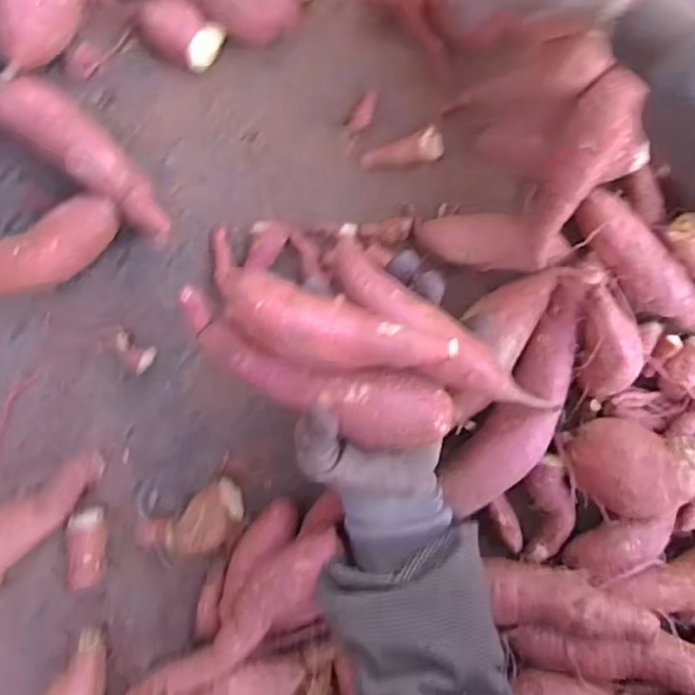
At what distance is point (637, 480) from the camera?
458 millimetres

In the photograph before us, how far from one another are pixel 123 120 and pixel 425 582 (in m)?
0.409

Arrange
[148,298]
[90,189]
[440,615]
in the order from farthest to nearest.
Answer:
[148,298] > [90,189] > [440,615]

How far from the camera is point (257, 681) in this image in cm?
51.3

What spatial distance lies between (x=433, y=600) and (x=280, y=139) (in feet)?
1.159

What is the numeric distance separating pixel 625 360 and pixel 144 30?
0.458 metres

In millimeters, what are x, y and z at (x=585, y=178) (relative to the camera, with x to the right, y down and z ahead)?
(171, -121, 424)

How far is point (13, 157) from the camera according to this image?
0.533m

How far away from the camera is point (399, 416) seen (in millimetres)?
399

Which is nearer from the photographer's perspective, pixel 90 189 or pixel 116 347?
pixel 90 189

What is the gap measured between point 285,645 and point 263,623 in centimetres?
3.7

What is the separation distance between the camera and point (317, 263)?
51.7cm

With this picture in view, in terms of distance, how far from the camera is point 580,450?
0.484 m

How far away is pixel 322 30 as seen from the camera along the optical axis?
0.487 m

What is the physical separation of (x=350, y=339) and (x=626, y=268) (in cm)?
23.4

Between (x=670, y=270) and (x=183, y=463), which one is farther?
(x=183, y=463)

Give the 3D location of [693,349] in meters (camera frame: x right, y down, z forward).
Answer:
(0.271, 0.000, 0.479)

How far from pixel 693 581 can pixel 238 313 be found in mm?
390

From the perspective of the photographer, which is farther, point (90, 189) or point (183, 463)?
point (183, 463)

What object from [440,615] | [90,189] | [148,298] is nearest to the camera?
[440,615]

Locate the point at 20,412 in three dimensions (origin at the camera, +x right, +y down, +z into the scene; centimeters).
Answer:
(-25.8, 4.2, 55.8)

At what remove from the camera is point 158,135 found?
20.13 inches

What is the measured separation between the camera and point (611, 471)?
1.528ft
